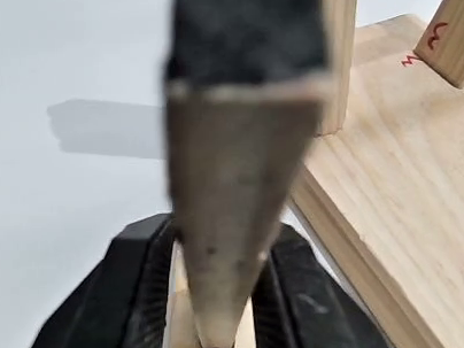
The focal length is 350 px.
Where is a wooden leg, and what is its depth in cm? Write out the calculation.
Pixel: (240, 160)
Opposite edges: (167, 143), (310, 143)
Size in pixels = 310 - 167 = 143 px
Real size ≈ 1.5 cm
Depth = focal length · real size / size in pixels = 350 · 1.5 / 143 = 3.7 cm
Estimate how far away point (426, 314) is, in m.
0.128
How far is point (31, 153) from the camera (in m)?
0.194
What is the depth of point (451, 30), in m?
0.184
